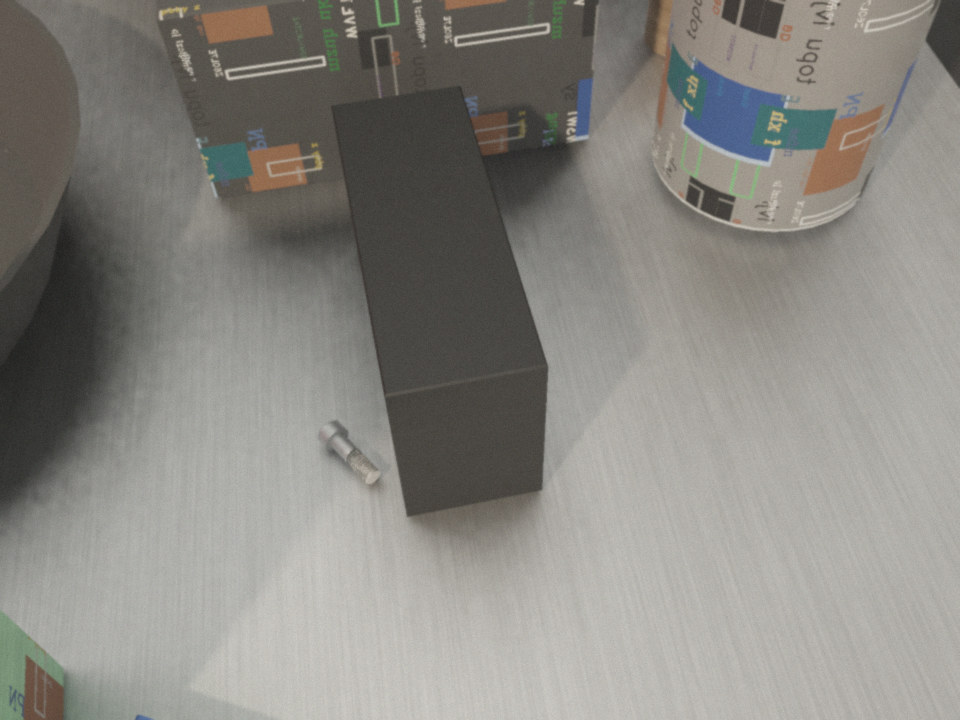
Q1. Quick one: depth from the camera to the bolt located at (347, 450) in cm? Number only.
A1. 26.7

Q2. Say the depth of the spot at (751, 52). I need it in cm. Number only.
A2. 26.7

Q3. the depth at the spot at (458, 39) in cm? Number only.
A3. 30.5

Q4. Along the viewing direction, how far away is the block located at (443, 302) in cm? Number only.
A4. 23.1

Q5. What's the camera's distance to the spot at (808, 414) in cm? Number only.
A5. 27.8

